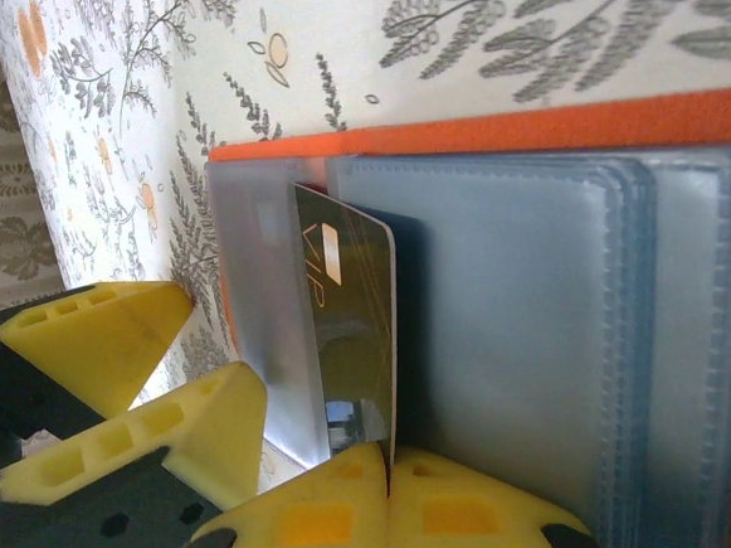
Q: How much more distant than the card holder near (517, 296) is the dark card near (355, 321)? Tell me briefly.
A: By about 3.0 centimetres.
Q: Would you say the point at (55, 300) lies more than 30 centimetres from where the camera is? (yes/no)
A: No
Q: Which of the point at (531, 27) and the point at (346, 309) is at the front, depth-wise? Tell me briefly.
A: Should be the point at (531, 27).
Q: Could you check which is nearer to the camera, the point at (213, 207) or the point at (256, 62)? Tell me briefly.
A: The point at (256, 62) sits closer.
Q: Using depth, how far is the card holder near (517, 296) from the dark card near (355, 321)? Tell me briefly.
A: It's about 4.0 centimetres.
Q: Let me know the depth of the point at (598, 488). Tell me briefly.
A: I'd estimate 6.9 centimetres.
